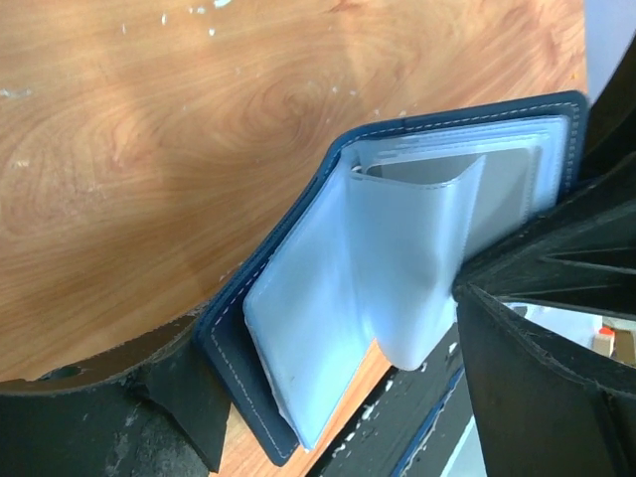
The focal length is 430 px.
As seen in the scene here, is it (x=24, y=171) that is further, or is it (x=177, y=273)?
(x=177, y=273)

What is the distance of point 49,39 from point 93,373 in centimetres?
10.1

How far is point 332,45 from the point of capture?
0.208 m

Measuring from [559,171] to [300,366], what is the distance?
0.352 feet

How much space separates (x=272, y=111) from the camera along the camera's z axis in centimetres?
18.5

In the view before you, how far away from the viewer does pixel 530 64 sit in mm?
406

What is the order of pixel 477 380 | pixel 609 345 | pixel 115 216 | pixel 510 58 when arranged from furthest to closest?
pixel 609 345, pixel 510 58, pixel 115 216, pixel 477 380

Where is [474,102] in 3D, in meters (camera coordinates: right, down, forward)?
(0.122, -0.105, 0.324)

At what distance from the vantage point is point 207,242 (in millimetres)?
168

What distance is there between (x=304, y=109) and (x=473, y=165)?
9.2 centimetres

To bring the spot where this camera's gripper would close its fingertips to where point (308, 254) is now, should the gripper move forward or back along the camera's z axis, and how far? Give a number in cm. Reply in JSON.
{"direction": "back", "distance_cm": 2.0}

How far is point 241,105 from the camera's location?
17.4cm

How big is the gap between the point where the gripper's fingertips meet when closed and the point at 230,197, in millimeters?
64

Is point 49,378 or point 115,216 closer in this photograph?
point 49,378

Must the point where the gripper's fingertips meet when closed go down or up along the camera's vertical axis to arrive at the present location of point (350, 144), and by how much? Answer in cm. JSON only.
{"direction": "up", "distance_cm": 4.9}

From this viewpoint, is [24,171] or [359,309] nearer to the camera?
[24,171]

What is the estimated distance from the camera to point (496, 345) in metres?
0.105

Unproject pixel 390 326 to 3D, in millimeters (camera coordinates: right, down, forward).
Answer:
(29, 35, 168)

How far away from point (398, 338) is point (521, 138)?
8.7cm

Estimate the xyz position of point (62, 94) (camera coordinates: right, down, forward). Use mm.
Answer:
(-73, -41, 131)

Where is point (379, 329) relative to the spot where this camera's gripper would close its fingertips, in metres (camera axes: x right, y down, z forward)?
(0.012, 0.018, 0.023)

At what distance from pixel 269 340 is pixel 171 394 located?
34 millimetres

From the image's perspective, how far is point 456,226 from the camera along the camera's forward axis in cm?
14.7

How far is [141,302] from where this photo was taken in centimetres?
15.2

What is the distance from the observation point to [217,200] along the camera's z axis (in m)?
0.170

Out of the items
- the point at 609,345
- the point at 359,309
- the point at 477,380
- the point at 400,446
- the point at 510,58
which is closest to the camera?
the point at 477,380

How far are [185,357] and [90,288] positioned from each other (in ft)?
0.208
